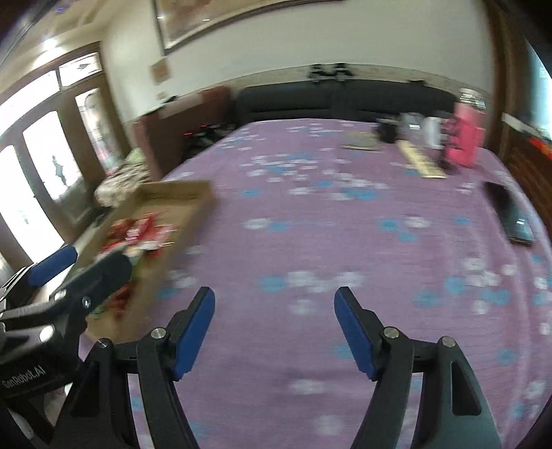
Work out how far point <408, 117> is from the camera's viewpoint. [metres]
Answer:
0.407 metres.
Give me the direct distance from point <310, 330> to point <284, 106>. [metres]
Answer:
1.563 metres.
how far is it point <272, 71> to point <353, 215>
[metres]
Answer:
1.749 metres.
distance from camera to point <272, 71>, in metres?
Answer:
1.400 metres.
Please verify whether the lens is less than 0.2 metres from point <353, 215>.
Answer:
No.
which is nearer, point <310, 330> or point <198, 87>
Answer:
Point <310, 330>.
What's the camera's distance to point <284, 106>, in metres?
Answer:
1.359 metres.
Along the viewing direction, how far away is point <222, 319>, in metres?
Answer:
0.198 metres.
